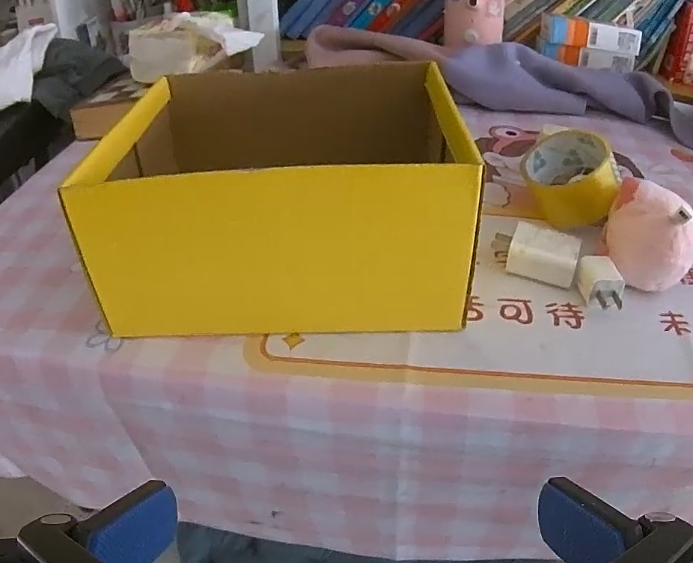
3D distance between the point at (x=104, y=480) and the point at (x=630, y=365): 420mm
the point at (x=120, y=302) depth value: 337mm
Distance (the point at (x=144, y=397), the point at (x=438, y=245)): 205mm
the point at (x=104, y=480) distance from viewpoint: 424mm
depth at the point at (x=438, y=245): 307mm
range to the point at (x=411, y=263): 314mm
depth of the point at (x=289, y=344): 345mm
